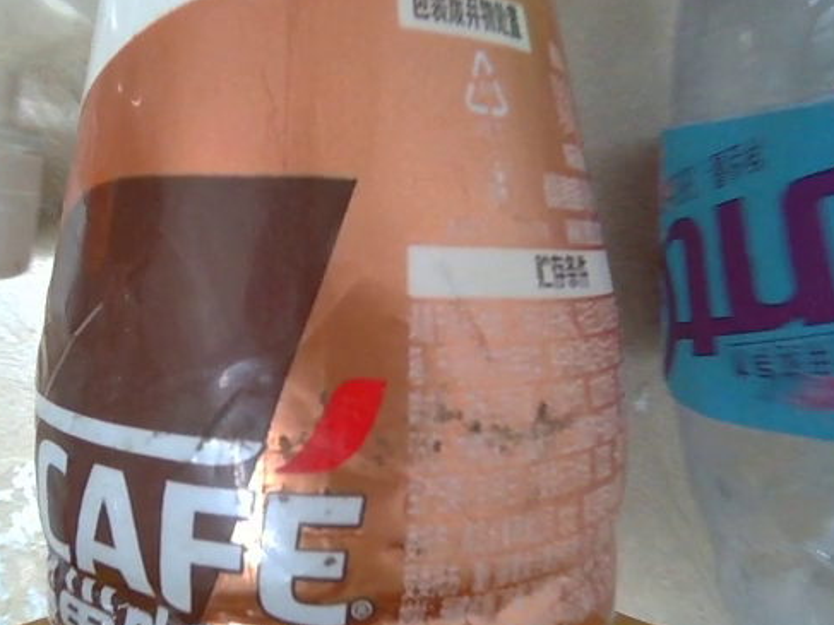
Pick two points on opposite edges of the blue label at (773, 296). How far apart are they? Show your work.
Actual size ≈ 3.6 cm
Edge pixels: (773, 113), (773, 430)
Apparent size = 430 − 113 = 317 px
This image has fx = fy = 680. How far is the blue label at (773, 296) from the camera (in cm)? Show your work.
Distance = focal length × actual size / apparent size = 680 × 3.6 / 317 = 7.7 cm
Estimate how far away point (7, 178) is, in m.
0.083
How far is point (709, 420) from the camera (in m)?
0.089
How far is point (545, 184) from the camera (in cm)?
6.1
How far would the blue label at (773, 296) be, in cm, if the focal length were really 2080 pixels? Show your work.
Distance = focal length × actual size / apparent size = 2080 × 3.6 / 317 = 23.6 cm
